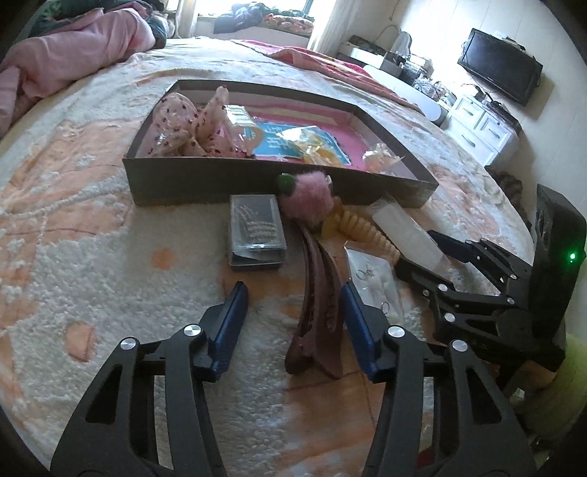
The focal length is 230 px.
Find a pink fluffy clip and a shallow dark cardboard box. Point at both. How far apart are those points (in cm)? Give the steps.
Pink fluffy clip: at (306, 197), depth ≈ 13.6 cm
Shallow dark cardboard box: at (160, 181), depth ≈ 12.7 cm
Gap in the image plane ≈ 9.6 cm
Depth gap = 13.6 - 12.7 = 0.9 cm
Straight-line distance = √(gap in the image plane² + depth gap²) = √(9.6² + 0.9²) = 9.6 cm
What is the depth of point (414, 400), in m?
0.043
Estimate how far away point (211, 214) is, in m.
0.148
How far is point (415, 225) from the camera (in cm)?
18.0
